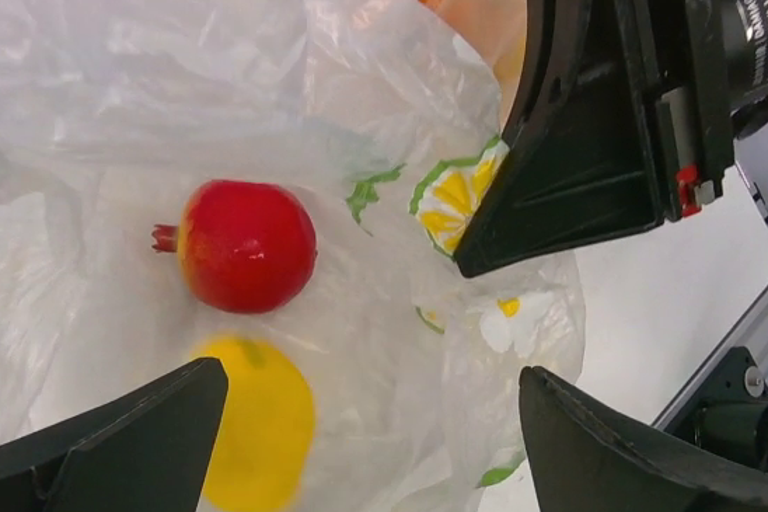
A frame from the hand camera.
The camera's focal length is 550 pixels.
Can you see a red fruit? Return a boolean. True
